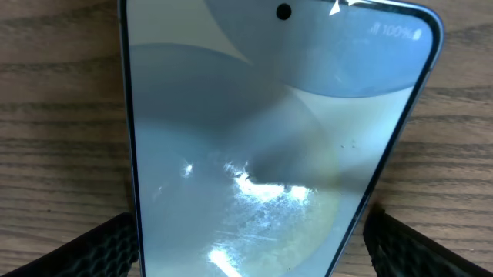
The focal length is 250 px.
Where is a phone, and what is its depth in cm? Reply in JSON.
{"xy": [274, 84], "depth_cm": 6.6}
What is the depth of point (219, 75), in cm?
6.6
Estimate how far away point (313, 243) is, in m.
0.092
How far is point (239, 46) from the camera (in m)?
0.062
